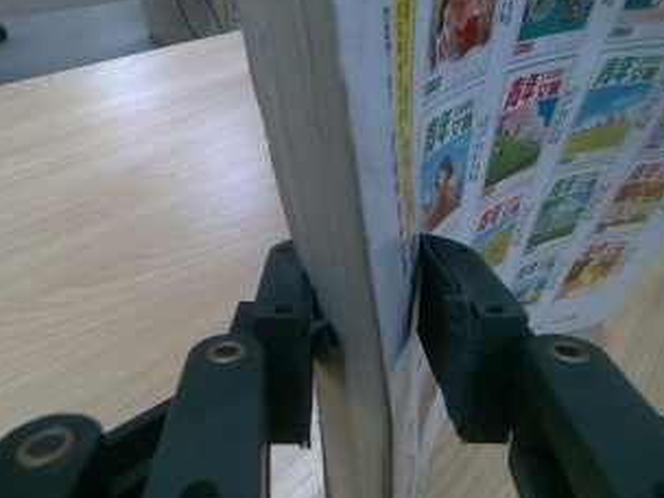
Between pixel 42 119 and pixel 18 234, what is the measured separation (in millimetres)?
128

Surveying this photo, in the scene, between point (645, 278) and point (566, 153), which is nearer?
point (566, 153)

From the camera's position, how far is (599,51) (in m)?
0.113

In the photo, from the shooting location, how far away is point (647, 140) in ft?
0.526

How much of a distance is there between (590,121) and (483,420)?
102 millimetres

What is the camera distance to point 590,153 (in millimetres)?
153

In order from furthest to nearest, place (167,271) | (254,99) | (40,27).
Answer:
1. (40,27)
2. (254,99)
3. (167,271)

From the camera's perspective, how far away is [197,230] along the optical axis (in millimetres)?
259

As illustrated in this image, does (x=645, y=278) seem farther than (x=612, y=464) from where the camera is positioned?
Yes

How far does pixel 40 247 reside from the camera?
0.781 feet

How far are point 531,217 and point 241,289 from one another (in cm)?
13.5

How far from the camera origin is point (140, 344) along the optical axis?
0.665 ft

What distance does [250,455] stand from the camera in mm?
51

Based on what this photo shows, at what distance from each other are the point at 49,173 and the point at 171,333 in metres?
0.152

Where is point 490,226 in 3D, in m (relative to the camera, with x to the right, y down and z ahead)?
(0.049, -0.007, 0.149)

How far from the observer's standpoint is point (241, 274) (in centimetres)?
23.9

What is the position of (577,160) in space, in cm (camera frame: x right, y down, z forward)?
(7.8, -2.8, 15.3)

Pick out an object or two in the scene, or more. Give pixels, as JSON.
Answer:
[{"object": "thick book", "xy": [337, 151]}]
